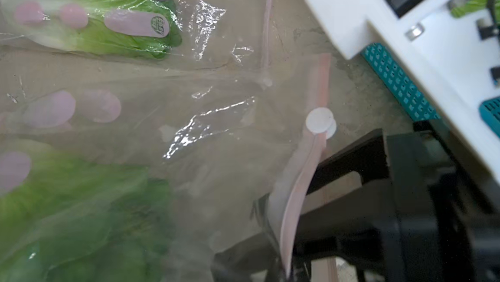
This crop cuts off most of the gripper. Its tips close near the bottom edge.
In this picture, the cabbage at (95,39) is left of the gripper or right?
left
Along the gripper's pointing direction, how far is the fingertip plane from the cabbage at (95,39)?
267 mm
